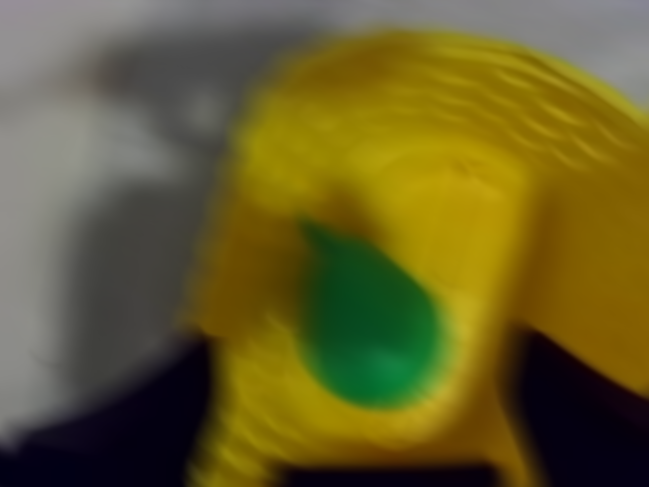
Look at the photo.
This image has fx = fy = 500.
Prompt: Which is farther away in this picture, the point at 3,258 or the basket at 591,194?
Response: the point at 3,258

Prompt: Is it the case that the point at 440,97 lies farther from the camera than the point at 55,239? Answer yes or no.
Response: no

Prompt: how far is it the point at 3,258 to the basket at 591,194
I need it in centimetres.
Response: roughly 34.3 centimeters

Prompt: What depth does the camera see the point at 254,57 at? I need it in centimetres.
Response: roughly 30.6 centimeters

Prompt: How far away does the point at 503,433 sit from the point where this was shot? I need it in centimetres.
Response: roughly 27.4 centimeters

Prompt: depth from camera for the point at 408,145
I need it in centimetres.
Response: roughly 28.7 centimeters

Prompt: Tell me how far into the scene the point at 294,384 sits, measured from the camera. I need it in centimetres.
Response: roughly 28.4 centimeters

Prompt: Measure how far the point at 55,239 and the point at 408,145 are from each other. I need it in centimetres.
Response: roughly 24.5 centimeters

